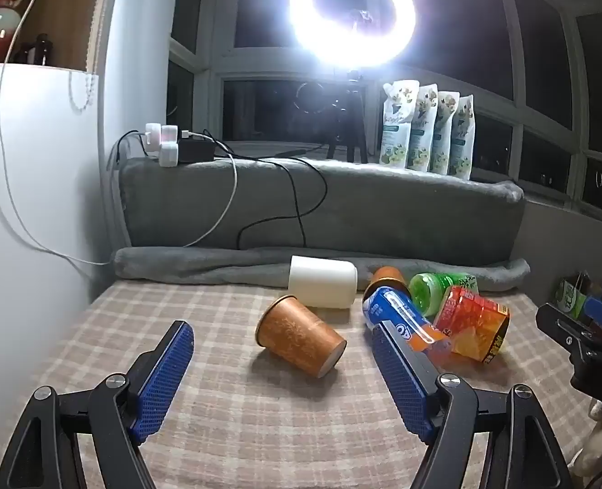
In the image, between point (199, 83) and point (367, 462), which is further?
point (199, 83)

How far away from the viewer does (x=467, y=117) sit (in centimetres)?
57.3

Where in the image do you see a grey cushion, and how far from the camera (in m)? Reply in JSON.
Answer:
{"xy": [333, 206], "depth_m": 0.468}

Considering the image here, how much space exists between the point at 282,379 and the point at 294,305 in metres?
0.085

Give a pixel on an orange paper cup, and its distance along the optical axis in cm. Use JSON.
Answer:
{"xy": [299, 340], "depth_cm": 27.7}

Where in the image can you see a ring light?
(352,11)

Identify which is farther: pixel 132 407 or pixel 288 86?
pixel 288 86

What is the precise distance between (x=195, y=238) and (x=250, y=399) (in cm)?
32.3

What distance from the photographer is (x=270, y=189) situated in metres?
0.454

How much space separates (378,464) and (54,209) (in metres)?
0.538

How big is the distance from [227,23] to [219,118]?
0.459 m

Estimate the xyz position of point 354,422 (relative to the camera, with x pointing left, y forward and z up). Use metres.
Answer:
(-0.055, 0.230, -0.173)

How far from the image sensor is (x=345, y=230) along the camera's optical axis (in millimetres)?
485

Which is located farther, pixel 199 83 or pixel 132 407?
pixel 199 83

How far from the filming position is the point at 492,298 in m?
0.444

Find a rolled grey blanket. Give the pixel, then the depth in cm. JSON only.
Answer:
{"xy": [207, 265], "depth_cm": 45.1}

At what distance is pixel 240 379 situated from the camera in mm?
274

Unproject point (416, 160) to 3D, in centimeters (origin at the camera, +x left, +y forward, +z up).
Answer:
(-28.5, 62.6, 20.6)

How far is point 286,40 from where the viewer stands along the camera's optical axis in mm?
978

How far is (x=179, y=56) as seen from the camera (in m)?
0.708

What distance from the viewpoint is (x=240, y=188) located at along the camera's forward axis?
1.485 ft
